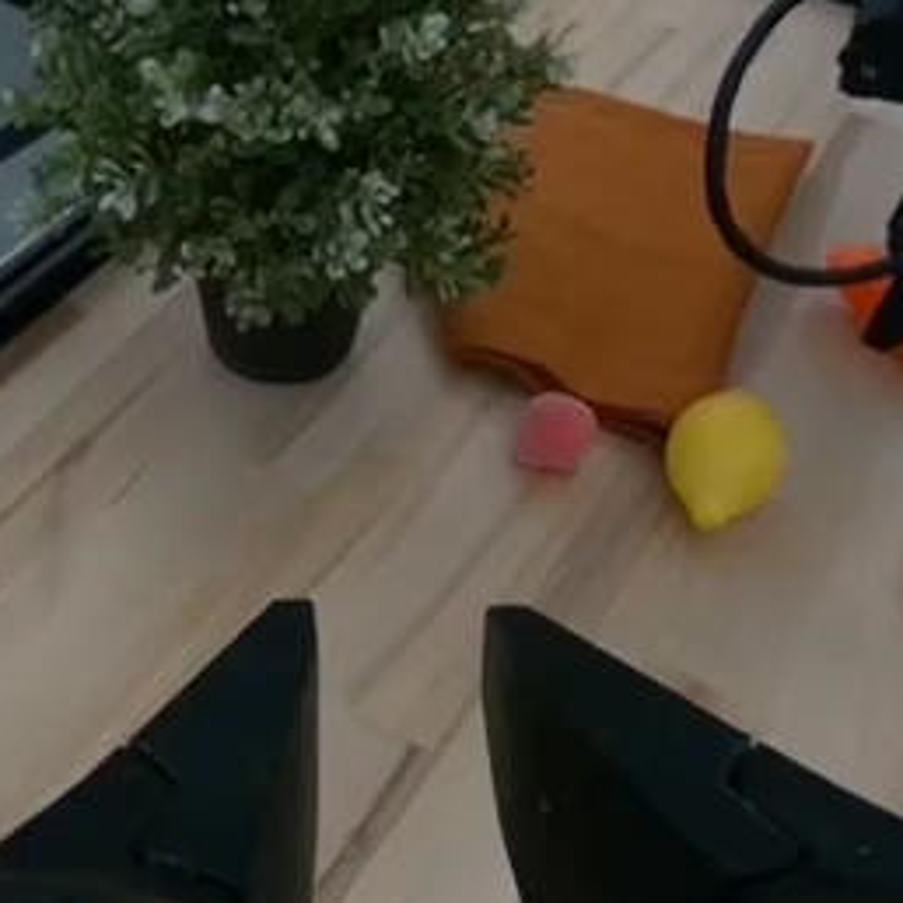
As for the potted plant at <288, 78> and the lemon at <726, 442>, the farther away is the lemon.
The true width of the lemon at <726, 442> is 0.045 meters.
